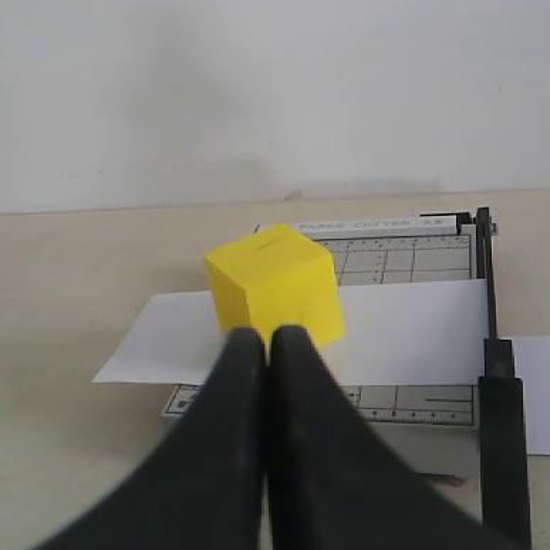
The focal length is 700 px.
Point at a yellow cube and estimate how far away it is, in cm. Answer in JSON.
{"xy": [273, 284], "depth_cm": 40.8}
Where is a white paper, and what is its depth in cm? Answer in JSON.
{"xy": [415, 333], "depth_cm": 44.1}
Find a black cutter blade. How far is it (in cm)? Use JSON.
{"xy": [496, 418], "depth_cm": 32.1}
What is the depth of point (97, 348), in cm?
54.8
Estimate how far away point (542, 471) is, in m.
0.371
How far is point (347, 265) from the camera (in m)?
0.540
